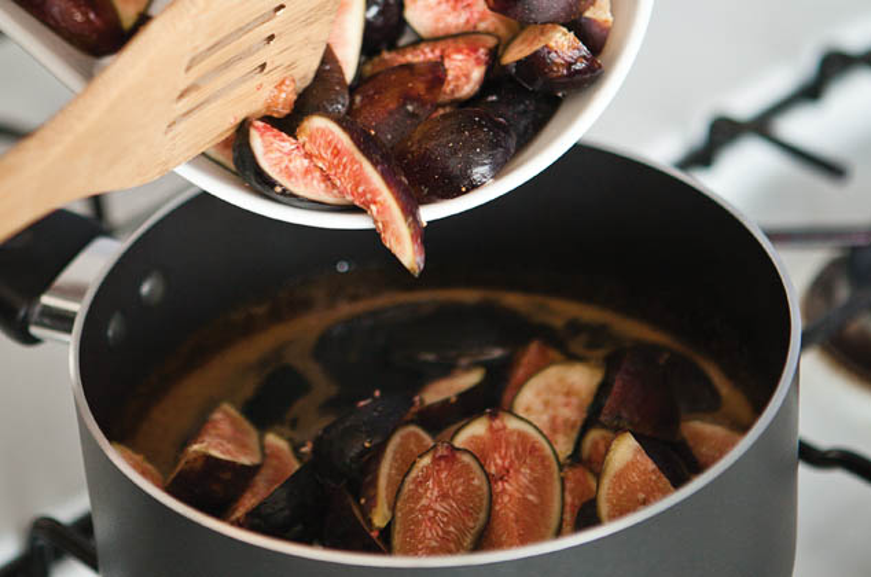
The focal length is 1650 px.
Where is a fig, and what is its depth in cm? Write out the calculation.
Position in the image: (368, 182)
Endpoints: (316, 114), (423, 258)
Span in the image = √((423 - 316)² + (258 - 114)²) = 179 px
True span ≈ 5.0 cm
Depth = focal length × true span / span in the image = 1650 × 5.0 / 179 = 46.1 cm
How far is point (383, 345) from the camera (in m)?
0.606
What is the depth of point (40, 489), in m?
0.584
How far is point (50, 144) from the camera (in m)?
0.364
